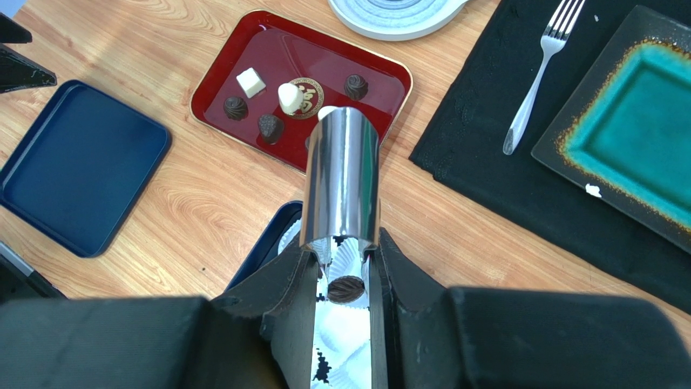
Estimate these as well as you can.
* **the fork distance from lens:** 394 millimetres
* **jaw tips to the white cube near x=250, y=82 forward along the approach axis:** 290 millimetres
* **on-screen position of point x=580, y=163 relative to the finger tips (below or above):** above
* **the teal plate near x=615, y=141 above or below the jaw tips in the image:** above
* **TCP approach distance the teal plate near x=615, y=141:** 190 millimetres
